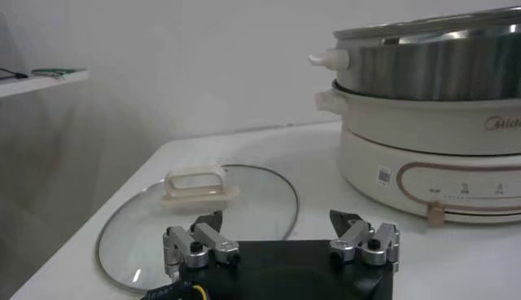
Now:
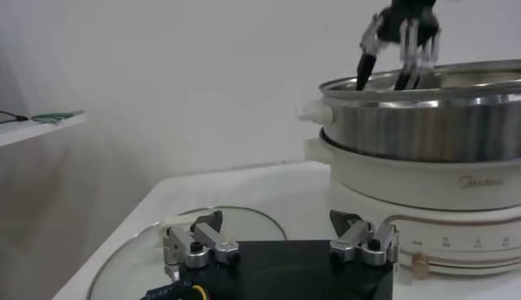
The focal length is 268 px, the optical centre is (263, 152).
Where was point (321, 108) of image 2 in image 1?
[336, 53]
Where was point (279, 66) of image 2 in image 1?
[288, 21]
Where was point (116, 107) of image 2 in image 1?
[118, 66]
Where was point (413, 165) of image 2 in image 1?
[435, 106]
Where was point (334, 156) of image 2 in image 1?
[347, 104]
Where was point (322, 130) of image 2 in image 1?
[335, 81]
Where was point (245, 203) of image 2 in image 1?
[252, 162]
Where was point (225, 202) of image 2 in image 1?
[231, 161]
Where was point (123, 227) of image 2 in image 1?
[129, 185]
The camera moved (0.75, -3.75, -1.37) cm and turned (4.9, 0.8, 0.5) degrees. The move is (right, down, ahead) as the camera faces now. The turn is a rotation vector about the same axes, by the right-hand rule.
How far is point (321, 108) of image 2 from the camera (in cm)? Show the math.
In image 1: (336, 53)
Lens distortion: small
Corrected for the turn = (336, 53) rotated by (-4.9, -0.8, -0.5) degrees = (329, 78)
Disparity in y = 78 - 108 = -30 px
Pixels from centre = 78 - 152 = -74 px
Depth = (focal length × move down - pixels from centre × move ahead) / disparity = (268 × (-3.75) - (-74) × (-1.37)) / (-30) = (-1005 - 101.38) / (-30) = -1106.38 / (-30) = 36.9 cm
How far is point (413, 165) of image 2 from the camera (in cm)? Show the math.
In image 1: (435, 106)
Lens distortion: small
Corrected for the turn = (435, 106) rotated by (-4.9, -0.8, -0.5) degrees = (428, 128)
Disparity in y = 128 - 165 = -37 px
Pixels from centre = 128 - 152 = -24 px
Depth = (focal length × move down - pixels from centre × move ahead) / disparity = (268 × (-3.75) - (-24) × (-1.37)) / (-37) = (-1005 - 32.88) / (-37) = -1037.88 / (-37) = 28.1 cm
